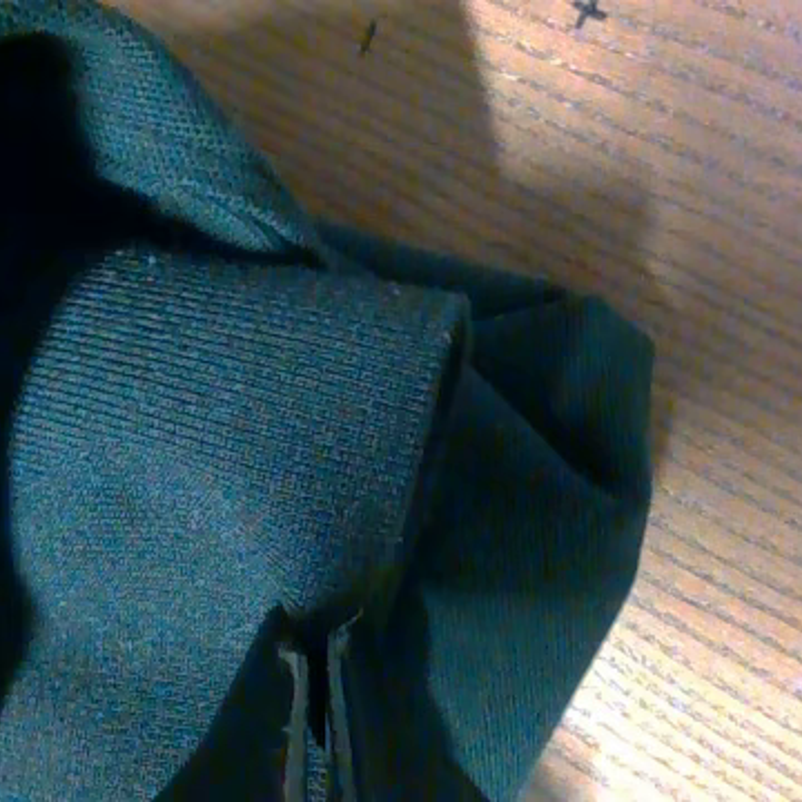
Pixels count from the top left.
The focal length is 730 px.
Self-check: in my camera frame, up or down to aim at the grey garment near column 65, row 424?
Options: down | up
up
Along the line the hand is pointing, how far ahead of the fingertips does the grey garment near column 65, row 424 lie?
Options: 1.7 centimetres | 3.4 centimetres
1.7 centimetres
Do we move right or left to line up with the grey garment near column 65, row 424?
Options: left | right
left
